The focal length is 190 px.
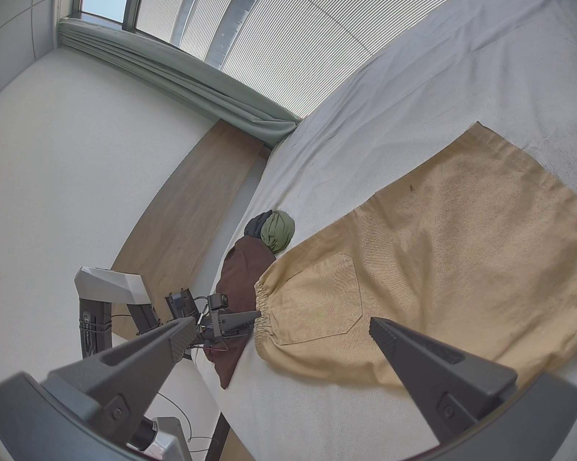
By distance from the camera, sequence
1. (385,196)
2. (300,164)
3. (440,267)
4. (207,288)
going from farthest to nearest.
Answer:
(207,288) → (300,164) → (385,196) → (440,267)

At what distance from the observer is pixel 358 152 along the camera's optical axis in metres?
0.411

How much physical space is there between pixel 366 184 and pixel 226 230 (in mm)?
866

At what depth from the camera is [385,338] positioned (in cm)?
7.4

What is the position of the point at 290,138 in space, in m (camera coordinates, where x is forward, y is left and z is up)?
(1.083, -0.016, 0.558)

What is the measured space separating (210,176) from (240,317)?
98.3 centimetres

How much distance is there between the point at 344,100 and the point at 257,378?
3.116 ft

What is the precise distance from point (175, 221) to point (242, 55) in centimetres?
107.8

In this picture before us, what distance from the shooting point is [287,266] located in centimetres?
35.2

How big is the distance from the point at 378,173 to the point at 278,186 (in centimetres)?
50.3

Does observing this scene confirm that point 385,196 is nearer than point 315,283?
Yes

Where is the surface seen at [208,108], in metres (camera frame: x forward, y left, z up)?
(1.080, 0.539, 0.831)

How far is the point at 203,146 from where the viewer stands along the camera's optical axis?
1.100m

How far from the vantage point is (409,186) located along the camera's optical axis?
0.755 feet

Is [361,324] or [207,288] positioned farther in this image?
[207,288]

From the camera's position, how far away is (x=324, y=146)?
592mm

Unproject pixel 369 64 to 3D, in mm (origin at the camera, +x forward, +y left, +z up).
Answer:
(667, -392, 779)

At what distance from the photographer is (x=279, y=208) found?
25.94 inches

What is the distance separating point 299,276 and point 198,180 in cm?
96.9

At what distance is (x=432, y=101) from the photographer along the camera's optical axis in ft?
0.867

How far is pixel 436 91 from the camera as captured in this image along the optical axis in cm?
26.4

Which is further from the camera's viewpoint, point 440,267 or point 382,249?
point 382,249

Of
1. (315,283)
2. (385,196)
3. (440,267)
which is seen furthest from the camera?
(315,283)
